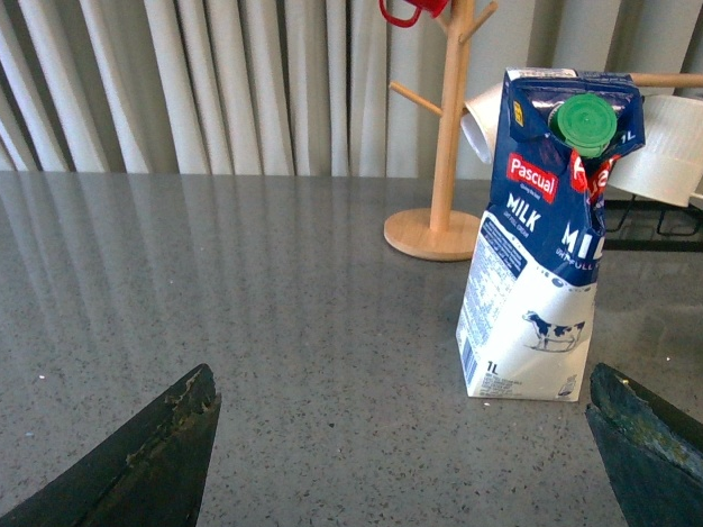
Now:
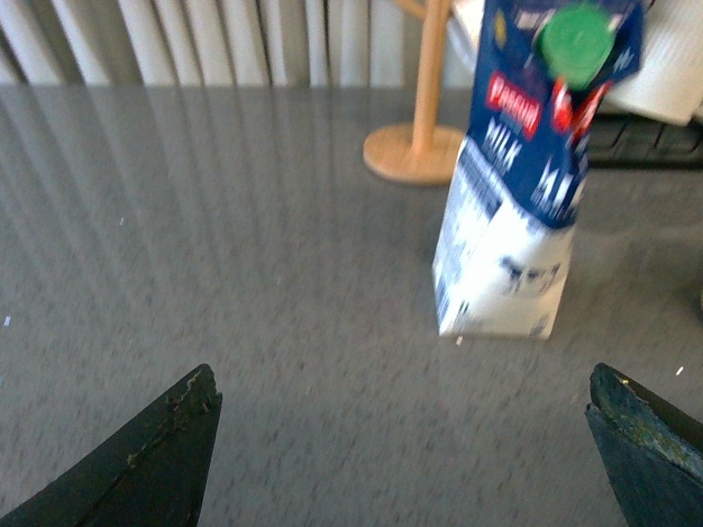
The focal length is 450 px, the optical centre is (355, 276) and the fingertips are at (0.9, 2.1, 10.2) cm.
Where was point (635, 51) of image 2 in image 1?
[635, 132]
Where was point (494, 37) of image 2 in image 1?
[512, 121]
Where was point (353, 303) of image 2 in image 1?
[380, 367]
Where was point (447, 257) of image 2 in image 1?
[473, 319]
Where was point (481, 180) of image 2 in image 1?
[504, 245]
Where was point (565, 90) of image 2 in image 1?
[580, 161]
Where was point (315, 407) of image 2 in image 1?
[345, 466]
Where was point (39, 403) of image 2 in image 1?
[69, 456]
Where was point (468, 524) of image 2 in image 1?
out of view
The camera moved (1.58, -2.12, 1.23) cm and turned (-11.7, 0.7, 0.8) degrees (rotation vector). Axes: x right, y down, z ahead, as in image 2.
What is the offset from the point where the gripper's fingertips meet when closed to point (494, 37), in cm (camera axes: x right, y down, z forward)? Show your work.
Same point in image 1: (512, 121)
Lens distortion: small
Without the rotation = (512, 121) rotated by (11.7, -0.7, -0.8) degrees = (518, 7)
Shift in y = 7 - 37 = -30 px
Pixels from centre = 7 - 276 = -269 px
Depth = (focal length · move down - pixels from centre · move ahead) / shift = (450 · (-2.12) - (-269) · 1.23) / (-30) = (-954 - (-330.87)) / (-30) = -623.13 / (-30) = 20.8 cm
Right of the camera ≈ 6.5 cm
Down from the camera ≈ -11.2 cm
From the fingertips = (right, down, depth) - fingertips = (6.5, -11.2, 20.8) - (0.9, 2.1, 10.2) = (5.6, -13.3, 10.6) cm
Would closing now pinch that exact spot? no
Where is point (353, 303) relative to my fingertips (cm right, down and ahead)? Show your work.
Same point in image 1: (380, 367)
Lens distortion: small
Without the rotation = (380, 367) rotated by (11.7, -0.7, -0.8) degrees = (375, 274)
Shift in y = 274 - 303 = -29 px
Pixels from centre = 274 - 276 = -2 px
Depth = (focal length · move down - pixels from centre · move ahead) / shift = (450 · (-2.12) - (-2) · 1.23) / (-29) = (-954 - (-2.46)) / (-29) = -951.54 / (-29) = 32.8 cm
Right of the camera = (x - centre x) · depth / focal length = (353 - 355) · 32.8 / 450 = -0.1 cm
Down from the camera = (y - centre y) · depth / focal length = (303 - 276) · 32.8 / 450 = 2.0 cm
From the fingertips = (right, down, depth) - fingertips = (-0.1, 2.0, 32.8) - (0.9, 2.1, 10.2) = (-1.0, -0.1, 22.6) cm
Would closing now pinch that exact spot? no
